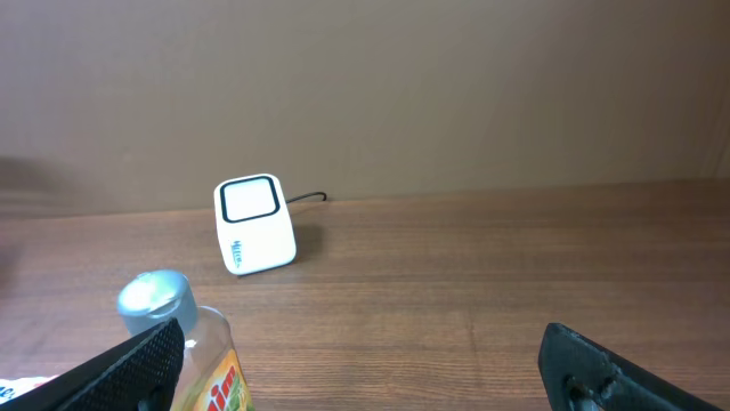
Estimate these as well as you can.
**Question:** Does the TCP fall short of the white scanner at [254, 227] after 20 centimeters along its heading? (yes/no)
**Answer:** yes

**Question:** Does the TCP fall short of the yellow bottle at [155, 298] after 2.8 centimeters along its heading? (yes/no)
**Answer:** yes

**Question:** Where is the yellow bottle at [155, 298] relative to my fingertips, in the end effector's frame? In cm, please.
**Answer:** left by 9.4 centimeters, down by 3.7 centimeters, forward by 6.2 centimeters

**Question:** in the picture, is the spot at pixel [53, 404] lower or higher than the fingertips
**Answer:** lower

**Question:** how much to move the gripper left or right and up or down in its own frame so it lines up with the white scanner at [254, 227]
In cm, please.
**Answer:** left by 13.2 centimeters, down by 14.1 centimeters

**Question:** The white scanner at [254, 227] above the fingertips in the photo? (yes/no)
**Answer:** yes

